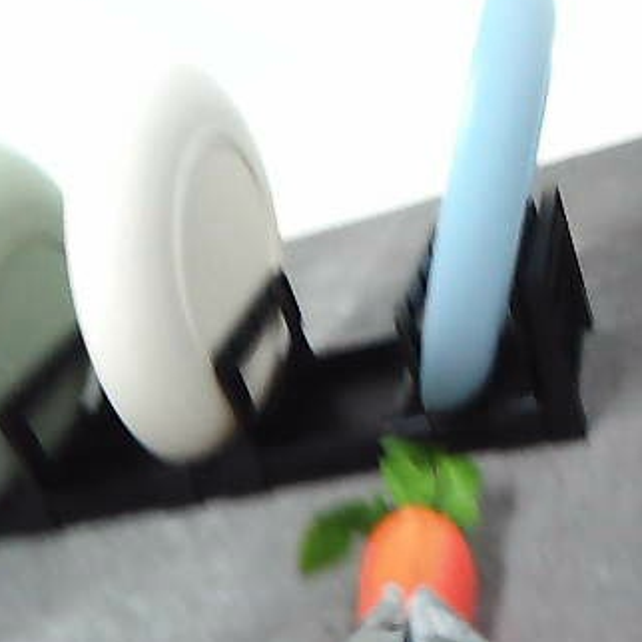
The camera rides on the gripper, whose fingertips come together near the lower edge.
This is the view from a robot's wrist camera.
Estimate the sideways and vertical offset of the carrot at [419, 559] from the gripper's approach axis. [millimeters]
right 4; down 80
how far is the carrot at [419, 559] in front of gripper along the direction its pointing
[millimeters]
165
